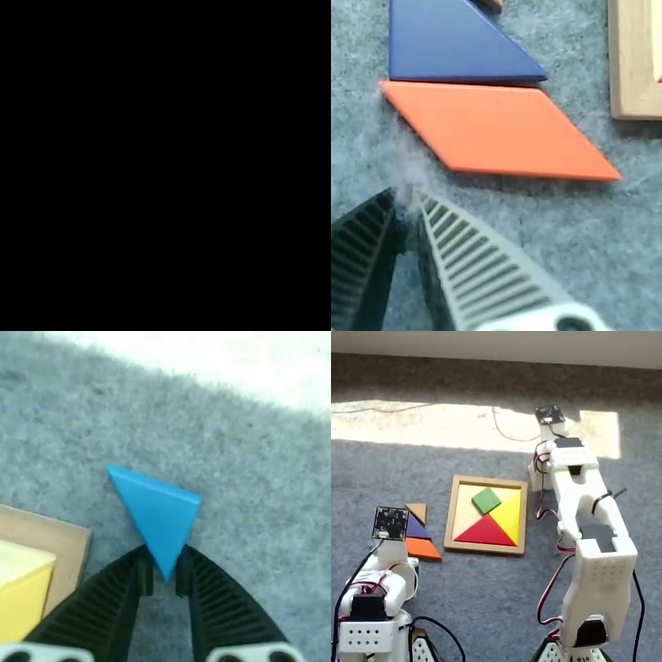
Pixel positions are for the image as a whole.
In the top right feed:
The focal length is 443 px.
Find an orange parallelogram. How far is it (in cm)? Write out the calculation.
Position in the image: (498, 131)
Edges: (497, 174), (502, 86)
Apparent size = sqrt((502 - 497)^2 + (174 - 86)^2) = 88 px
Real size: about 2.5 cm
Depth = focal length * real size / apparent size = 443 * 2.5 / 88 = 12.6 cm
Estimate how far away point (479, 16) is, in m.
0.13
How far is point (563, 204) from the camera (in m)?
0.13
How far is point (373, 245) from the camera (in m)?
0.11
